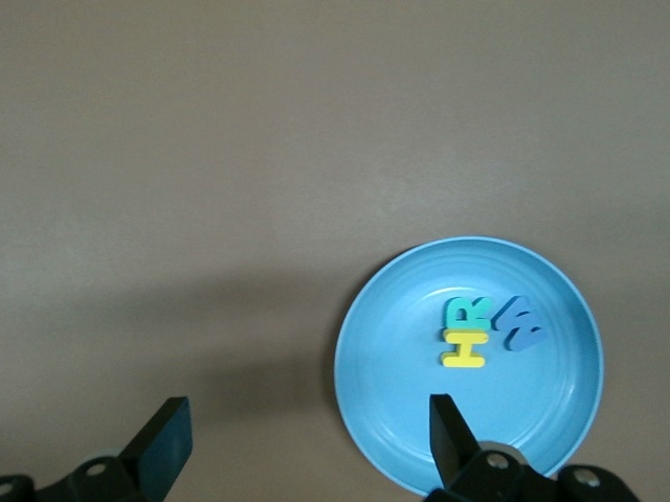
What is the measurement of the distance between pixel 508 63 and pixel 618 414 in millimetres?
293

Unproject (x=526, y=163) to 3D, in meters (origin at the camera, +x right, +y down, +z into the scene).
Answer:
(0.149, -0.070, 0.319)

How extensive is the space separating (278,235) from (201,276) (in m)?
0.069

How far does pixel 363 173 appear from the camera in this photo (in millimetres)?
318

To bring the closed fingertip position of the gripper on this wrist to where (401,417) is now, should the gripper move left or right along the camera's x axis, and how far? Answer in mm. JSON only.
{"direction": "right", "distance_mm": 61}

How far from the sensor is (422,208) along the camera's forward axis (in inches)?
12.53

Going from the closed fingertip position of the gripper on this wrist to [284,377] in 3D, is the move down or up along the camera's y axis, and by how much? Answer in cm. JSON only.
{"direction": "down", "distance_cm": 3.8}

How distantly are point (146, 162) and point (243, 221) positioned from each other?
0.090 m

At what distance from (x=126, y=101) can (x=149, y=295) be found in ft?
0.506

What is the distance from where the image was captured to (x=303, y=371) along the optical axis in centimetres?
31.9

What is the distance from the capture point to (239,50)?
318 mm

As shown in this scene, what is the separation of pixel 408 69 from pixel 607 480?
300mm

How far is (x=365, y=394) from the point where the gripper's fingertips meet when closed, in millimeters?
155

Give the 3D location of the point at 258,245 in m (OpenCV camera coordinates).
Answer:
(-0.062, -0.006, 0.318)

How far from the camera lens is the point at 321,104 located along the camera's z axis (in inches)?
12.52

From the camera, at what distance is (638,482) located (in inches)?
12.61

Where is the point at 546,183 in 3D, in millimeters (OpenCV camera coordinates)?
(166, -55, 319)

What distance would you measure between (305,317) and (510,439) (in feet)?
0.609

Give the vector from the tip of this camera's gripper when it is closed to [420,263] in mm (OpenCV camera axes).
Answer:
(73, -52, 140)

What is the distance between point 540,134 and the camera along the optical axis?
1.045 ft

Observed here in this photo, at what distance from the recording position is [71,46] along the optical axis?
12.49 inches

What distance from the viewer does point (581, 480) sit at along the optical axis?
93mm
